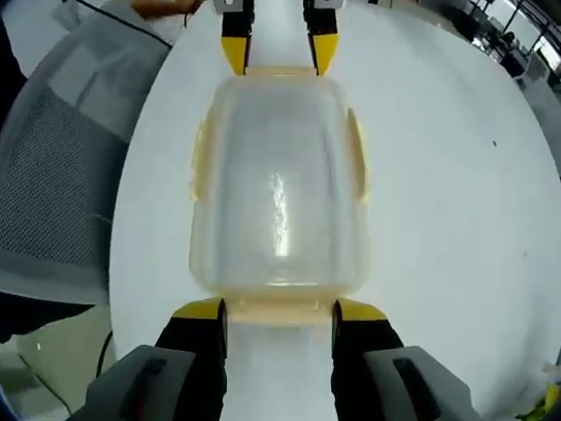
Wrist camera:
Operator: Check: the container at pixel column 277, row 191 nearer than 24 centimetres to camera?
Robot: yes
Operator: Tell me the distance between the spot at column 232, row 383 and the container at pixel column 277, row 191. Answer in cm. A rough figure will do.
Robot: The distance is about 19 centimetres.
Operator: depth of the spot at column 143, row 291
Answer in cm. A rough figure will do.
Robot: Approximately 18 centimetres.
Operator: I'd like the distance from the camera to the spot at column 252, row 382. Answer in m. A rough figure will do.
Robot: The spot at column 252, row 382 sits about 0.16 metres away.
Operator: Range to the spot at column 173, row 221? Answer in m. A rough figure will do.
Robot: Maybe 0.20 metres.
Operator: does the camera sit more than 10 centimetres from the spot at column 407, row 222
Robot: yes
